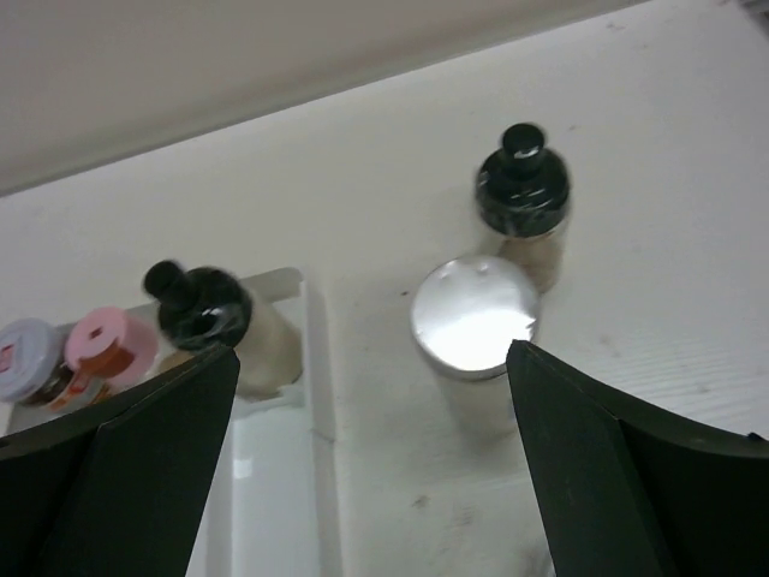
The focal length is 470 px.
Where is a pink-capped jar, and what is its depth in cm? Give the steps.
Pixel: (111, 345)
Edge pixels: (73, 328), (153, 365)
Size in the image = sqrt((153 - 73)**2 + (365 - 328)**2) = 88 px
True size ~ 5.8 cm
Distance from the camera = focal length * true size / size in the image = 470 * 5.8 / 88 = 31.0 cm
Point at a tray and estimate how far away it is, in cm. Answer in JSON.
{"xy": [270, 504], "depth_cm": 34.0}
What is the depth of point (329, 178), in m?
0.473
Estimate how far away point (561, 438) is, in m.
0.102
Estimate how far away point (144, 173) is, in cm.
54.8
